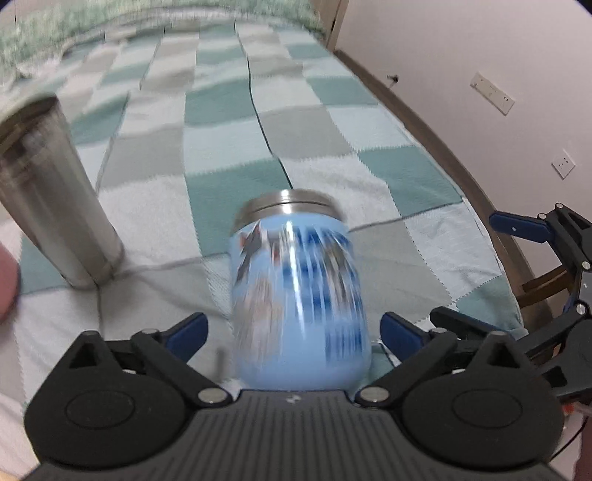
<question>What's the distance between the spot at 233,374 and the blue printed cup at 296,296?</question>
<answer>My estimate is 0.094 m.</answer>
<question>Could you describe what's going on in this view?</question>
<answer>A black gripper is positioned around a light blue printed container with a metallic rim, on a table with a checked tablecloth. A shiny silver cylinder and part of a pink object are on the left. Another black mechanical device is at the right edge, in front of a pale wall with white fittings.</answer>
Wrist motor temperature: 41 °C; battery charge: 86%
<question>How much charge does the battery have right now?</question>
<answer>86%</answer>
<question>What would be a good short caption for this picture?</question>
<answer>A black gripper reaches around a light blue printed container on a checked tablecloth.</answer>
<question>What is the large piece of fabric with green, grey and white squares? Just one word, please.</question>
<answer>Tablecloth</answer>
